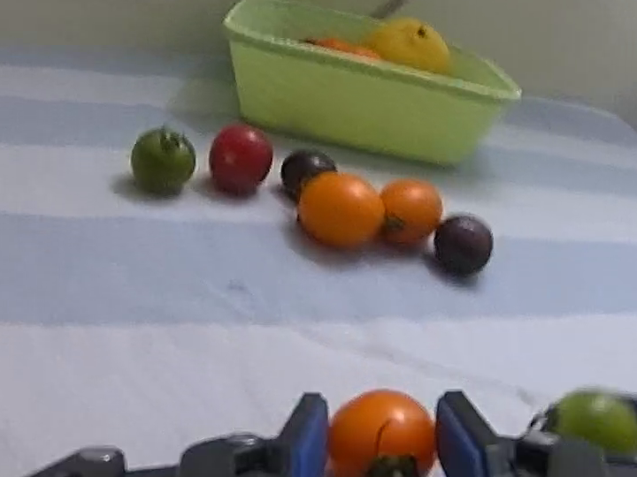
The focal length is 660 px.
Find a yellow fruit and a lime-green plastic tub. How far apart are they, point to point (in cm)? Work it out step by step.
Yellow fruit: at (409, 41), depth ≈ 42.7 cm
Lime-green plastic tub: at (300, 89), depth ≈ 33.9 cm
Difference across the image ≈ 8.2 cm
Depth difference = 42.7 - 33.9 = 8.8 cm
Distance = sqrt(difference across the image^2 + depth difference^2) = sqrt(8.2^2 + 8.8^2) = 12.0 cm
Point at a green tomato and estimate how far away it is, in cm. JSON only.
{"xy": [163, 157], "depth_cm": 25.6}
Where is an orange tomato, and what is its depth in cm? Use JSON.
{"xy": [384, 432], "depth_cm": 14.6}
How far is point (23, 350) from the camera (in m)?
0.173
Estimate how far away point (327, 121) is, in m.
0.354
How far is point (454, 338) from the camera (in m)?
0.247
